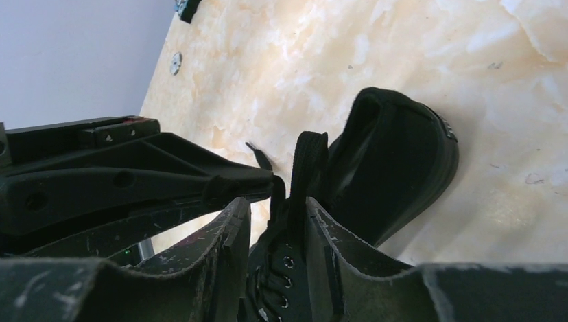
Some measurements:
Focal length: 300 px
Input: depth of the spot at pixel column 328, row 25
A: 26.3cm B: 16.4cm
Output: A: 26.3cm
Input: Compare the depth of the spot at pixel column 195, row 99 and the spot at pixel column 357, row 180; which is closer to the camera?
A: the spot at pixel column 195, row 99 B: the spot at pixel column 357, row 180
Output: B: the spot at pixel column 357, row 180
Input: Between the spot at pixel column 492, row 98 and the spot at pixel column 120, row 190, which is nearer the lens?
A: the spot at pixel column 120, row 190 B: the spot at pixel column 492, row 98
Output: A: the spot at pixel column 120, row 190
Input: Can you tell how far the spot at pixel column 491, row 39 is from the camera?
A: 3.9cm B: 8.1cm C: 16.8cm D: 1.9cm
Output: C: 16.8cm
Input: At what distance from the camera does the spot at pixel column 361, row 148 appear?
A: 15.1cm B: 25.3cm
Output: A: 15.1cm
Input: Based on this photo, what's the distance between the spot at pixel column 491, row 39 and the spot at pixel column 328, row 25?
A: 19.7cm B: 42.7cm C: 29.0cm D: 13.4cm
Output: D: 13.4cm
